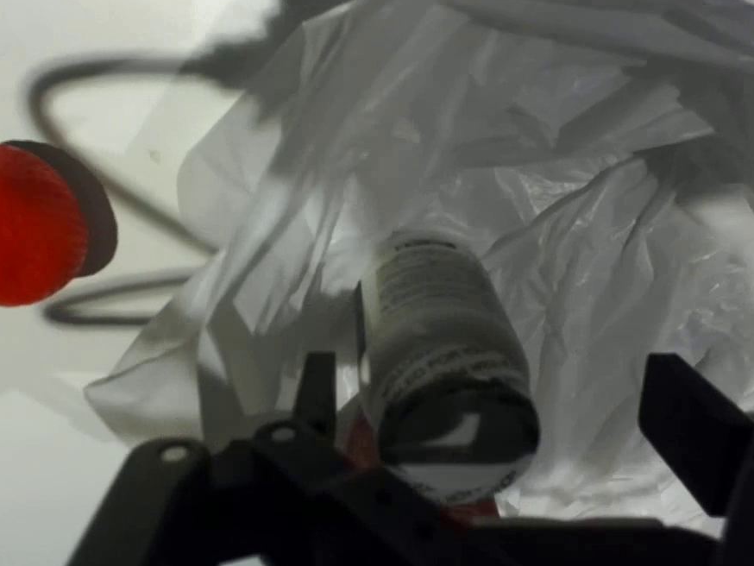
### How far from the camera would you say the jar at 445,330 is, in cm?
15.7cm, roughly.

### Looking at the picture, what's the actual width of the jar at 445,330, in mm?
I'd estimate 40mm.

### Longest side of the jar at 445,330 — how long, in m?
It comes to about 0.077m.

